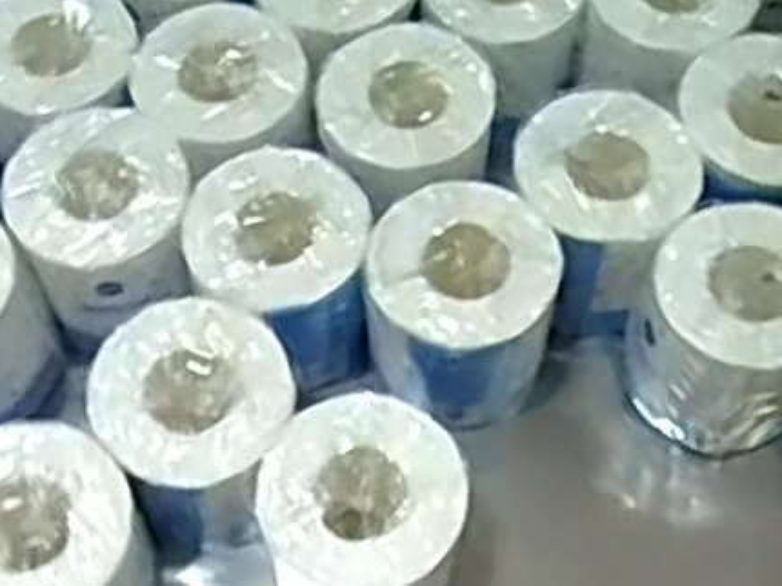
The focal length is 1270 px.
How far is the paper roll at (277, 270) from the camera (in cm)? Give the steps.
Edges: (302, 149), (302, 396)
True size ≈ 13.5 cm
Size in pixels = 396 - 149 = 247 px
Depth = focal length * true size / size in pixels = 1270 * 13.5 / 247 = 69.4 cm
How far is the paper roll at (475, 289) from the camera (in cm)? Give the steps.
Edges: (463, 181), (463, 427)
True size ≈ 13.3 cm
Size in pixels = 427 - 181 = 246 px
Depth = focal length * true size / size in pixels = 1270 * 13.3 / 246 = 68.7 cm
